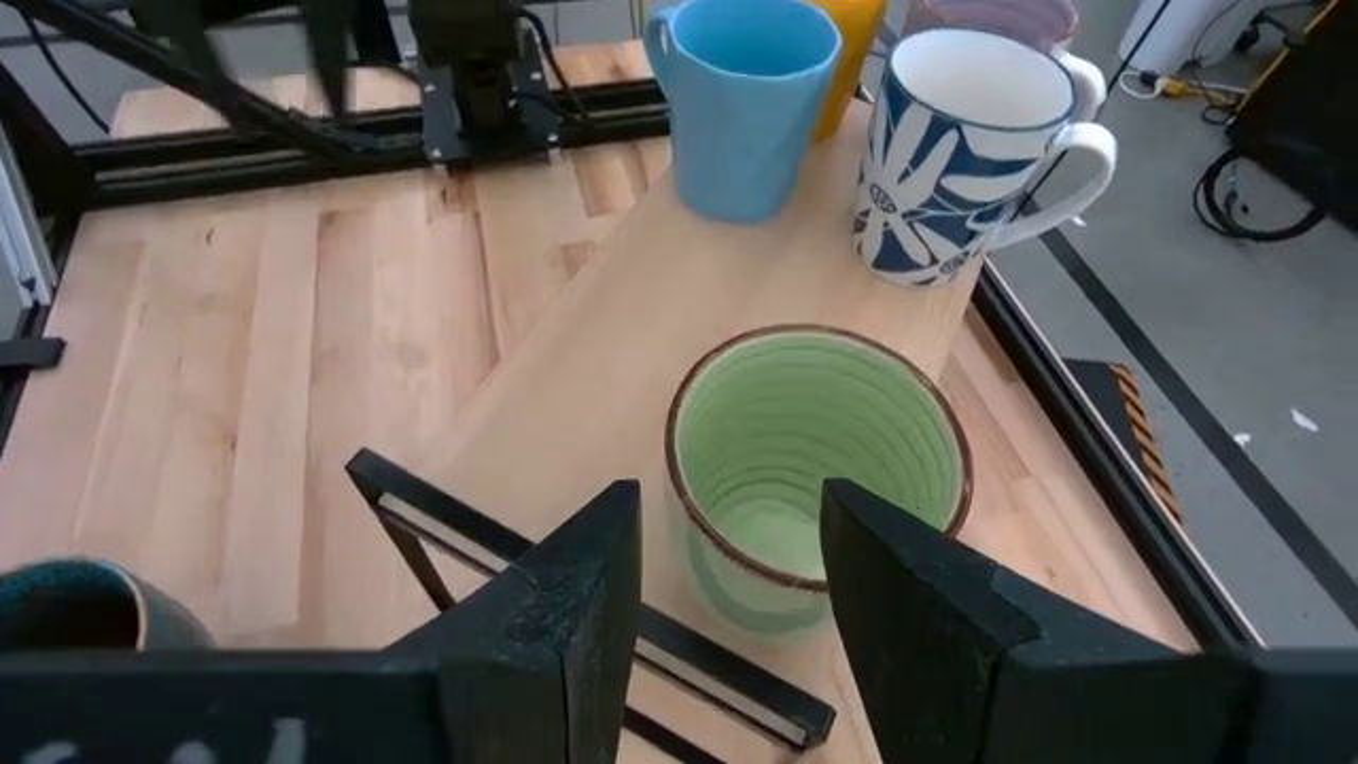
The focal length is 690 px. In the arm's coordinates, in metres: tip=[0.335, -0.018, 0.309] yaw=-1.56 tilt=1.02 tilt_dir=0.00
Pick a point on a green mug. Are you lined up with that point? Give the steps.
Green mug: pixel (803, 406)
Where the gripper would land if lowered straight down: below the picture
Error right in the picture ~ 0.037 m
Error up in the picture ~ 0.089 m
Picture right, in the arm's axes = (cos(yaw), sin(yaw)) = (cos(-1.56), sin(-1.56)) = (0.011, -1.000)
Picture up, in the arm's axes = (-sin(yaw), cos(yaw)) = (1.000, 0.011)
Move = error right * picture right + error up * picture up = 0.037 * (0.011, -1.000) + 0.089 * (1.000, 0.011) = (0.089, -0.036) m
Target = tip + move = (0.335, -0.018) + (0.089, -0.036) = (0.424, -0.054) m
Length of the move = sqrt(0.089**2 + (-0.036)**2) = 0.096 m
Lined up (within 0.02 m)? 0.096 >= 0.02, so no
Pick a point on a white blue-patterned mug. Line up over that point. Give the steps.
White blue-patterned mug: pixel (983, 102)
Where the gripper would land if lowered straight down: below the picture
Error right in the picture ~ 0.128 m
Error up in the picture ~ 0.234 m
Picture right, in the arm's axes = (cos(yaw), sin(yaw)) = (cos(-1.56), sin(-1.56)) = (0.011, -1.000)
Picture up, in the arm's axes = (-sin(yaw), cos(yaw)) = (1.000, 0.011)
Move = error right * picture right + error up * picture up = 0.128 * (0.011, -1.000) + 0.234 * (1.000, 0.011) = (0.235, -0.125) m
Target = tip + move = (0.335, -0.018) + (0.235, -0.125) = (0.570, -0.143) m
Length of the move = sqrt(0.235**2 + (-0.125)**2) = 0.266 m
Already lined up (within 0.02 m)? 0.266 >= 0.02, so no
